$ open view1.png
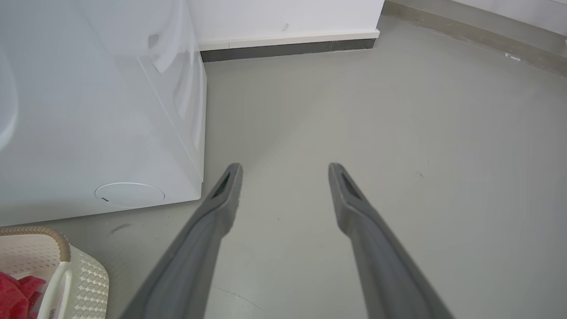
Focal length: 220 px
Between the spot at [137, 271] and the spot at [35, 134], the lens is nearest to the spot at [35, 134].
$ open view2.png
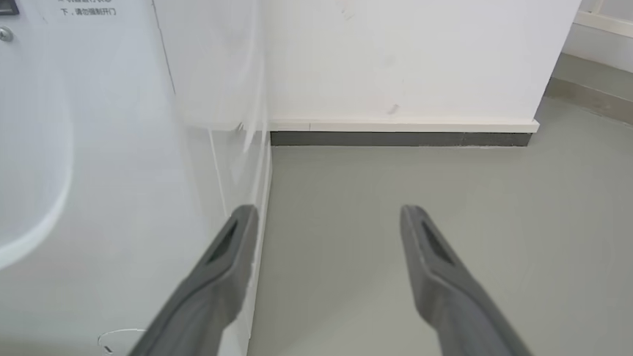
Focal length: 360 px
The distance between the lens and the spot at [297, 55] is 0.83m.
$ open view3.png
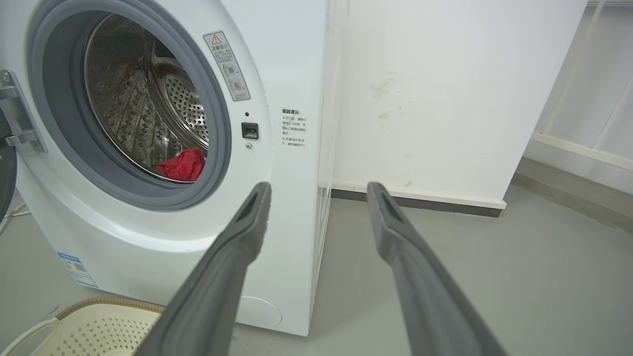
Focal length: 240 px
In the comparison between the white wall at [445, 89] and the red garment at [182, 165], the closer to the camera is the red garment.
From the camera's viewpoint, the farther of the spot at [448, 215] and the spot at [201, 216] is the spot at [448, 215].
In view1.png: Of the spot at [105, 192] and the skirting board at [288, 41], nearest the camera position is the spot at [105, 192].
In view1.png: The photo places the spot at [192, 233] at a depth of 0.07m.
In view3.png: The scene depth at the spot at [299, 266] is 0.43m.
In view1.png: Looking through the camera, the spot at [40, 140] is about 0.27m away.
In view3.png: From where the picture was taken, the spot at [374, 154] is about 0.95m away.
